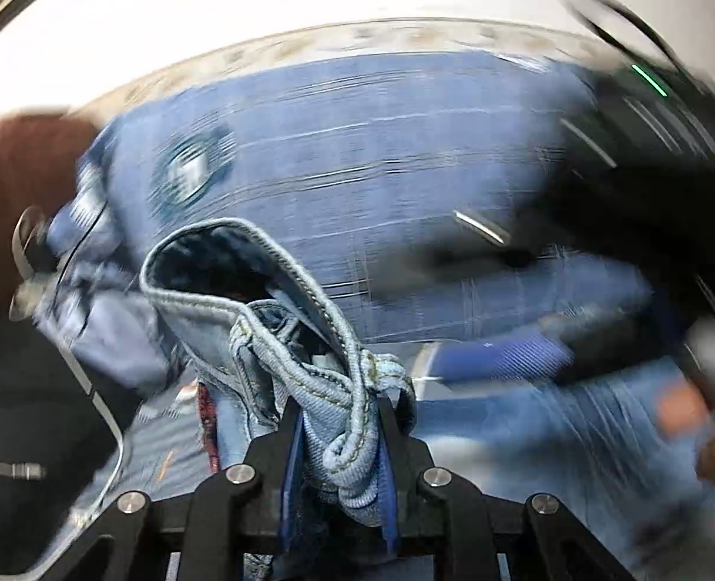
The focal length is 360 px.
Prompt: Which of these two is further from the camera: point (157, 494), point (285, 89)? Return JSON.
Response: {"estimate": "point (285, 89)"}

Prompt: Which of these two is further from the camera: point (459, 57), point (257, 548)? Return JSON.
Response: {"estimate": "point (459, 57)"}

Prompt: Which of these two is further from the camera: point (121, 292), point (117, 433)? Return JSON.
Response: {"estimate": "point (121, 292)"}

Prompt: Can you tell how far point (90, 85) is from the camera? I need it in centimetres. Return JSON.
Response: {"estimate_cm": 81.2}

